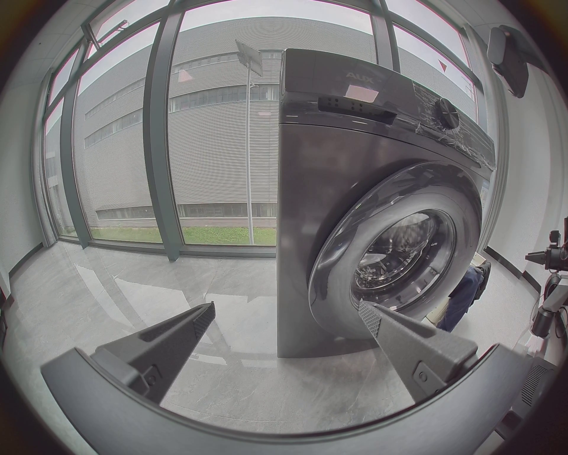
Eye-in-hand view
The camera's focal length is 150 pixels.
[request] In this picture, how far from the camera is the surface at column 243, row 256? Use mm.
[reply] 1090 mm
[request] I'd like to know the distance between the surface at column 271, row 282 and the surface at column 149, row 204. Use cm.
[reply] 107.6 cm
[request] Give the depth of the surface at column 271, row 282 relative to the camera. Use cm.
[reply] 87.6 cm
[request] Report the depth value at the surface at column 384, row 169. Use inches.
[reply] 8.0 in
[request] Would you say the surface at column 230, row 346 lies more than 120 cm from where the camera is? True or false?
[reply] False
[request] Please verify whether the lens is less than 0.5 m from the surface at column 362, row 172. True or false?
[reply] True
